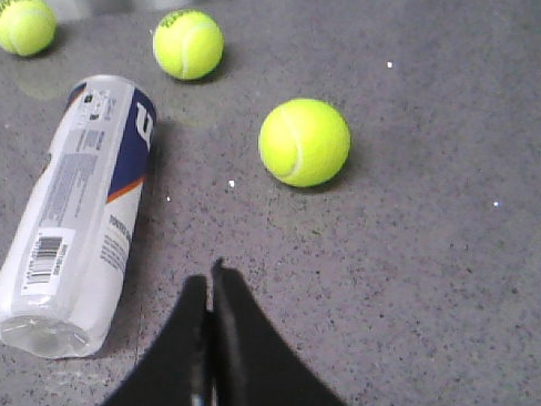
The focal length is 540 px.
Prompt: State the distance between the gripper fingertips and the ball at pixel x=304, y=134. (in cm)
Response: 27.3 cm

Prompt: What is the current distance between the fingertips and the can at pixel x=60, y=278? (in cm)
Response: 21.2 cm

